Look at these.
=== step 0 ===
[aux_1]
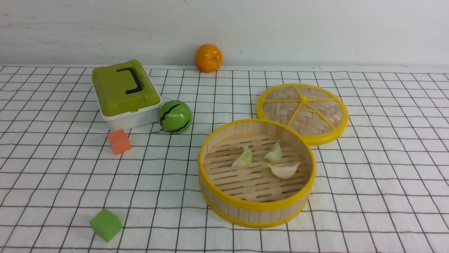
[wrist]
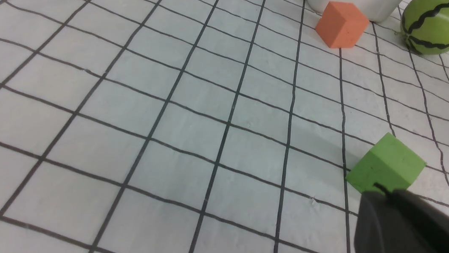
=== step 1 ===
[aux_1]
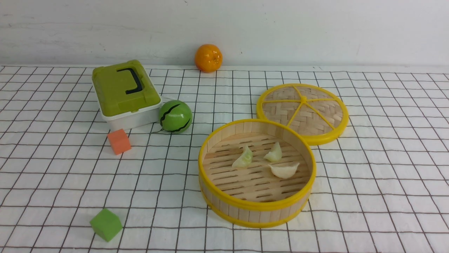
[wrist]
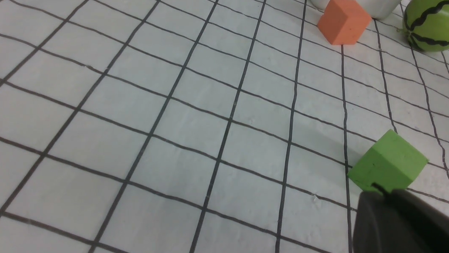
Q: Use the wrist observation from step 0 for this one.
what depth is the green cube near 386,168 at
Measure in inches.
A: Seen from the camera, the green cube near 386,168 lies at a depth of 10.0 inches.
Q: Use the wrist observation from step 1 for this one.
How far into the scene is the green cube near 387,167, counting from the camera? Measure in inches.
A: Measured from the camera, the green cube near 387,167 is 10.0 inches away.
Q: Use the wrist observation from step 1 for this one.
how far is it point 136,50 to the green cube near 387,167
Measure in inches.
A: The estimated distance from the green cube near 387,167 to point 136,50 is 8.2 inches.
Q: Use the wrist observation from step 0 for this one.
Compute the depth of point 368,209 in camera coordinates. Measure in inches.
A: From the lens, point 368,209 is about 4.1 inches away.
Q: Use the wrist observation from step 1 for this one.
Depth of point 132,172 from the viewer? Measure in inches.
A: Point 132,172 is at a depth of 9.2 inches.
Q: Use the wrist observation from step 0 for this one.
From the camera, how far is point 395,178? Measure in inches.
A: Point 395,178 appears at a camera distance of 10.0 inches.
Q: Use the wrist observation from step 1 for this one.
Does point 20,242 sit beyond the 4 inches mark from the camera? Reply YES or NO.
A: YES
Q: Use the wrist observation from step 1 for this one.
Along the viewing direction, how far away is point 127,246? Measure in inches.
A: The depth of point 127,246 is 8.0 inches.
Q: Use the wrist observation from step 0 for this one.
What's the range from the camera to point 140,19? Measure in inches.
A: Relative to the camera, point 140,19 sits at a depth of 13.7 inches.
